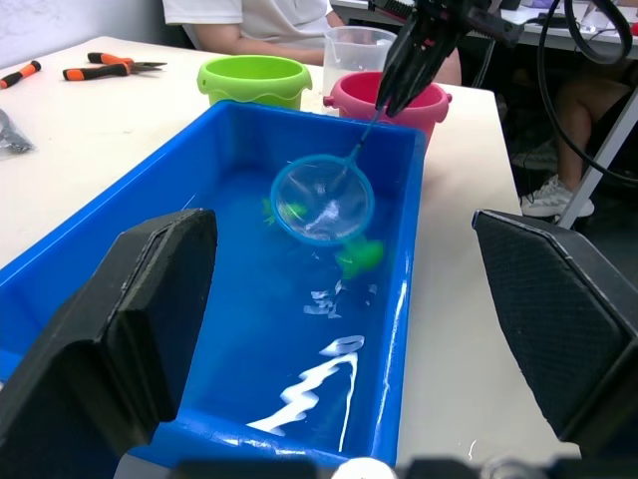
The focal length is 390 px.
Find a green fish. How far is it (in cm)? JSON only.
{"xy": [362, 254], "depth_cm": 27.9}
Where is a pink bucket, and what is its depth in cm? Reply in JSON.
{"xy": [424, 117], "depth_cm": 29.2}
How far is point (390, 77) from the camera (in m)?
0.300
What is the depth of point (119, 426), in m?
0.062
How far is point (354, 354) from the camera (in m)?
0.229
